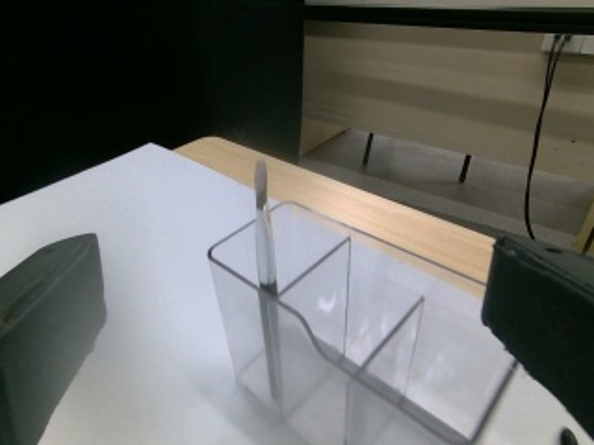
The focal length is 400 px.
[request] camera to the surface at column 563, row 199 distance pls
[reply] approx. 1.570 meters
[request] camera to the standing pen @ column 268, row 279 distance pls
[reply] approx. 0.165 meters
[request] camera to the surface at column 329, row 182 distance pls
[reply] approx. 0.483 meters
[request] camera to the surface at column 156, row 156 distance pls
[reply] approx. 0.513 meters
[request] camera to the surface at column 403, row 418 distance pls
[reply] approx. 0.140 meters
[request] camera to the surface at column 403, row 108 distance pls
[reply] approx. 1.426 meters
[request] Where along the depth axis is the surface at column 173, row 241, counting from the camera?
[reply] approx. 0.362 meters
